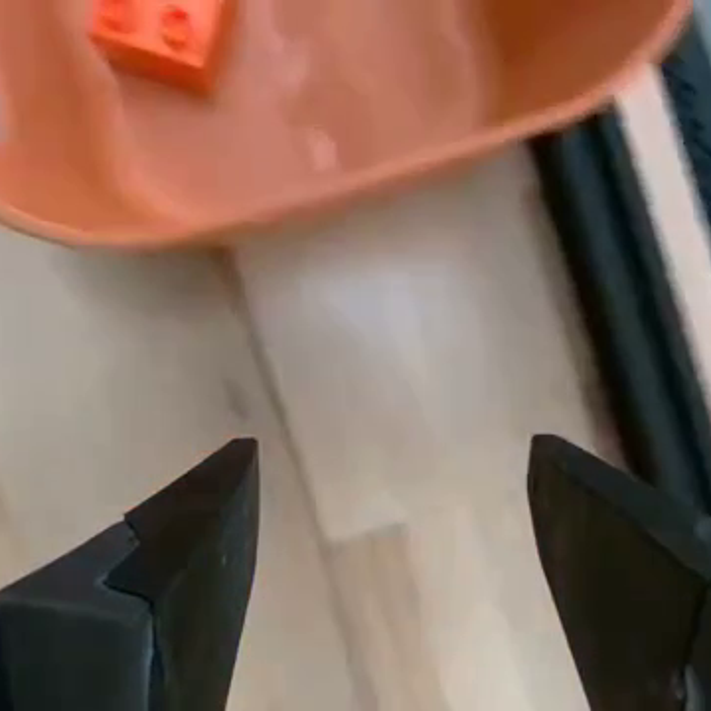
Estimate how much forward motion is left before the fingertips draw even with the orange block. Reply in plain English.
Looking down the gripper's axis, the fingertips are behind the orange block by 0.092 m.
Sideways, where's the orange block compared to the fingertips? Reply in plain English.
To line the gripper up with the orange block, it needs to move 0.055 m to the left.
Is moving up or moving down in the wrist cam view what aims the gripper at the orange tray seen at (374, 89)? Reply in plain English.
To be aimed dead at the orange tray, I should move in my camera view up.
